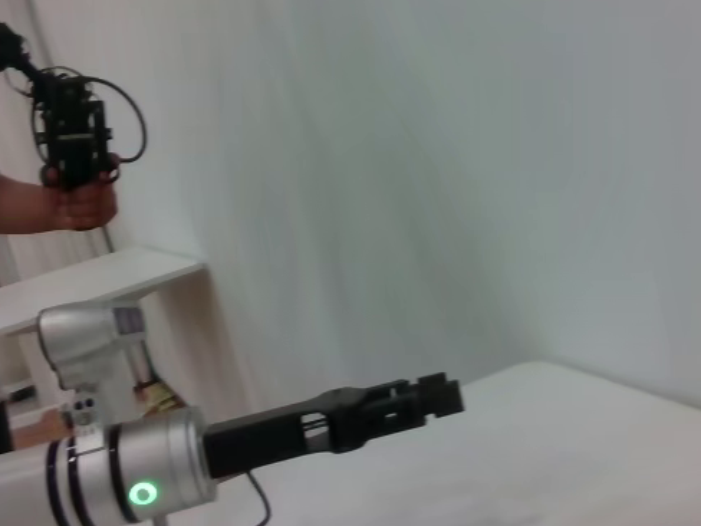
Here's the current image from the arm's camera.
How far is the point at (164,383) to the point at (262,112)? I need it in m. The distance is about 1.839 meters.
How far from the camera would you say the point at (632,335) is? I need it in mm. Roughly 794 millimeters.
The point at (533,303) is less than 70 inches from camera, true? Yes
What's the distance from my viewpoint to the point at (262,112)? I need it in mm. Close to 1423 millimeters.
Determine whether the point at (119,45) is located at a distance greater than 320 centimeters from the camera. No
